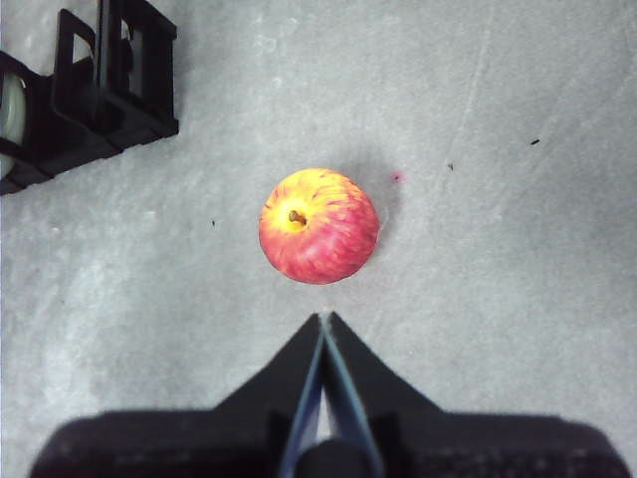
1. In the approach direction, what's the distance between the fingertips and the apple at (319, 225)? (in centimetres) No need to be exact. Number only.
14
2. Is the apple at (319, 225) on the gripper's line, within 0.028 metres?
yes
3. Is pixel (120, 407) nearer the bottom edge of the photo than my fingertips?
yes
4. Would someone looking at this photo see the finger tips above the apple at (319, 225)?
no
